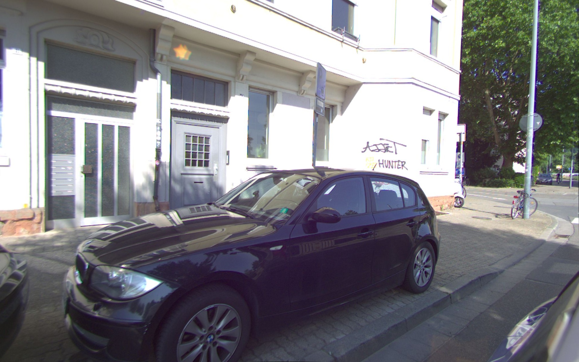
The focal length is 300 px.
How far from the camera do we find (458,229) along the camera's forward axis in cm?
772

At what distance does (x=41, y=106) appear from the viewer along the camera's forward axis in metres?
5.28

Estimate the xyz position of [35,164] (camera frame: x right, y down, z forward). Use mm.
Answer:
(-4374, -214, 5229)

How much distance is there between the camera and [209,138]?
24.7ft

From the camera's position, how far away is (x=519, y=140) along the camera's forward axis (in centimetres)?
3021

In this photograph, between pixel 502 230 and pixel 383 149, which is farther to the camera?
pixel 383 149

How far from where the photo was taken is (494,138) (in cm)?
3304

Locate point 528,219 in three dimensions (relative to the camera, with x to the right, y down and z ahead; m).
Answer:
(7.53, 1.25, 9.28)

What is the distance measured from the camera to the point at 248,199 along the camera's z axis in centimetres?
307

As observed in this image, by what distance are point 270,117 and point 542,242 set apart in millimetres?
7258

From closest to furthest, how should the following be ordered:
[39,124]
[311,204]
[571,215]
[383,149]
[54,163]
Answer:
1. [311,204]
2. [39,124]
3. [54,163]
4. [383,149]
5. [571,215]

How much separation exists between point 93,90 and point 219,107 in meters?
2.66

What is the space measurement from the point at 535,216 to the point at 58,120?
1345 cm

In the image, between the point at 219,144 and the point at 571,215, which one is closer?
the point at 219,144

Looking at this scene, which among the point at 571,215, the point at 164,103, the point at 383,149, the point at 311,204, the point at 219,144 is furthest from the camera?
the point at 571,215

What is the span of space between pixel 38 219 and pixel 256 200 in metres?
4.30

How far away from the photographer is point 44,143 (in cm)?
533

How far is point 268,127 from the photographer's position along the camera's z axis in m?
8.75

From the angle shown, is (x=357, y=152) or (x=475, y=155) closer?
(x=357, y=152)

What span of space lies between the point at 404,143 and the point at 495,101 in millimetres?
34906

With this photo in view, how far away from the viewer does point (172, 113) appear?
684cm

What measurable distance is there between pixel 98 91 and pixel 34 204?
228cm

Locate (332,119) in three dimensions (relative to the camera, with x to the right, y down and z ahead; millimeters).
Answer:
(1593, -1920, 10194)
